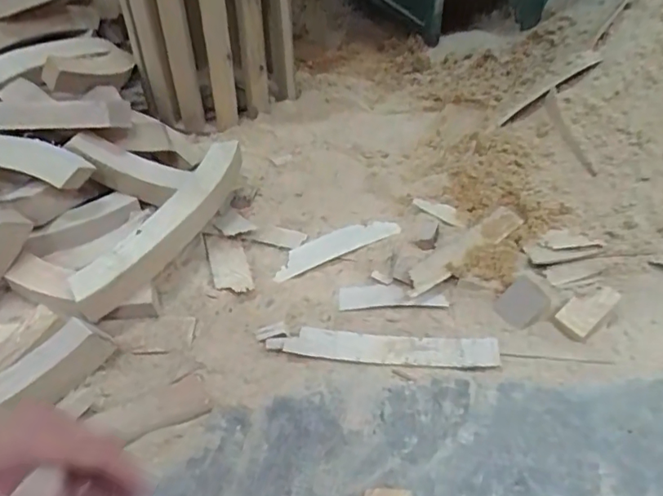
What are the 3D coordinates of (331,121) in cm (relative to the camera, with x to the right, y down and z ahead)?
(0.1, -25.8, 105.9)

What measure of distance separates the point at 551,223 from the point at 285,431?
478 mm

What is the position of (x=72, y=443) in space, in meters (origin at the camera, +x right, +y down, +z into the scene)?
(-0.174, 0.131, 0.349)

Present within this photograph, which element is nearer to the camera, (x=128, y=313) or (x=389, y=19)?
(x=128, y=313)

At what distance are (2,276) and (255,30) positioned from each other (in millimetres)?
587

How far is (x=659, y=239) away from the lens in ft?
2.343

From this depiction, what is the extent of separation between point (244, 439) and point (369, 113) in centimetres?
73.2

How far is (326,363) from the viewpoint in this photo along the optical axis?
24.66 inches

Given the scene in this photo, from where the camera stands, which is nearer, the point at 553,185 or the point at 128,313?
the point at 128,313

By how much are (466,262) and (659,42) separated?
48.2 centimetres

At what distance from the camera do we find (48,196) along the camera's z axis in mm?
754

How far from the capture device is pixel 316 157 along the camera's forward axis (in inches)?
37.91

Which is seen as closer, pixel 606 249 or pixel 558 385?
pixel 558 385

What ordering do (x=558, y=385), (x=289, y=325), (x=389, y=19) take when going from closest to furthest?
(x=558, y=385) < (x=289, y=325) < (x=389, y=19)

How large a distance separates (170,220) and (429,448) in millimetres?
439

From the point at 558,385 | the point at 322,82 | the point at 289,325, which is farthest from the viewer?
the point at 322,82

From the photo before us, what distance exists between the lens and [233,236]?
2.530 feet

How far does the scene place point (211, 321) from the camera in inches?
26.68

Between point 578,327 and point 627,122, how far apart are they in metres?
0.337

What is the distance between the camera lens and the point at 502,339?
651 millimetres

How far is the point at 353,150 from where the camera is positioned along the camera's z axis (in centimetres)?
99.6

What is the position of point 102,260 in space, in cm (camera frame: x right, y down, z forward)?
(-27.9, 1.5, 63.6)

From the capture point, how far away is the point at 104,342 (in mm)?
619
